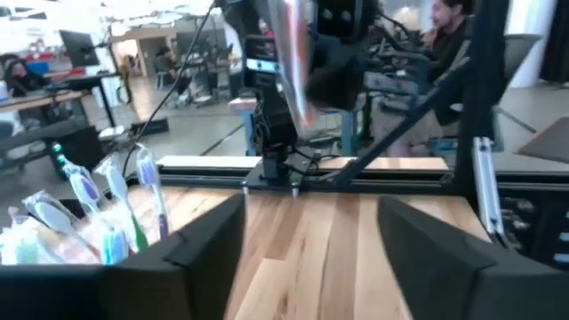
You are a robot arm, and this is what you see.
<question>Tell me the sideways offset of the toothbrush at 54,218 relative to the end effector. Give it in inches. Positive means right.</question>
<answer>-8.5</answer>
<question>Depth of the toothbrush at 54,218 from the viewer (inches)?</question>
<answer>10.0</answer>
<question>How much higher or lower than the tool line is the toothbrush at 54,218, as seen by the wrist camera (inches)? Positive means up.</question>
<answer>-3.1</answer>
